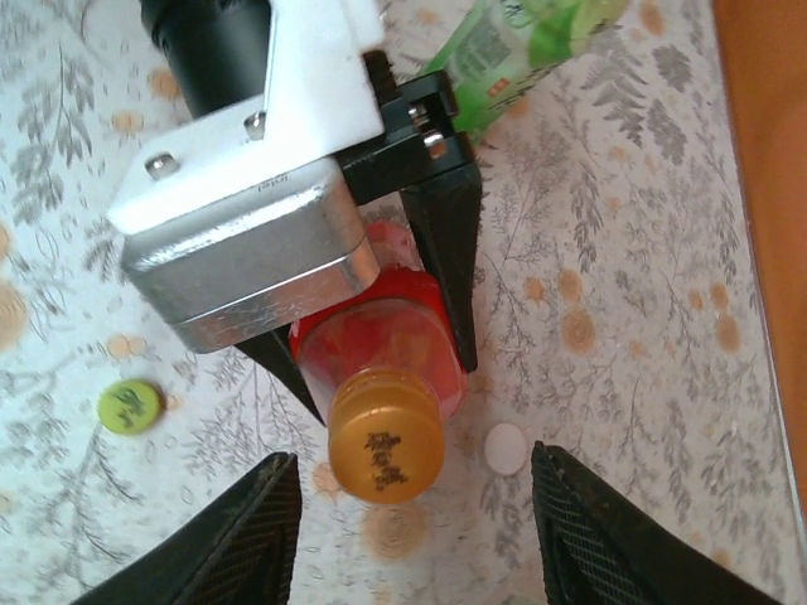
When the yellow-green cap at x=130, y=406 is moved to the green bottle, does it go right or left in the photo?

Right.

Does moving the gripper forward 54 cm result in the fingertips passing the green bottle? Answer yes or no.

Yes.

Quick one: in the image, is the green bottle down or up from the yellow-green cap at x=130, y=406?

Up.

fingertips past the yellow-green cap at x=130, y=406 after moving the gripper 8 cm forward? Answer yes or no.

No.

